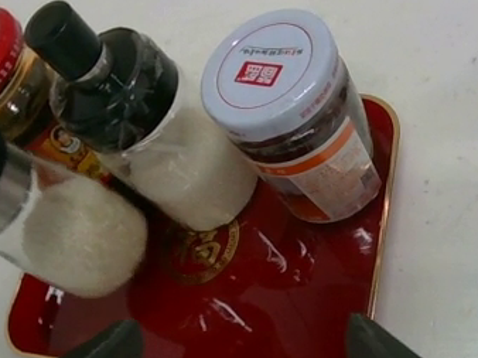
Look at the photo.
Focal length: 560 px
**The red tray vs the tall bottle seen at column 122, row 96, which is nearer the lens?**
tall bottle

**Set the gripper width for the tall bottle seen at column 122, row 96: how wide is it (millimetres)?**
54

**real length of the tall bottle seen at column 122, row 96 (millimetres)?**
144

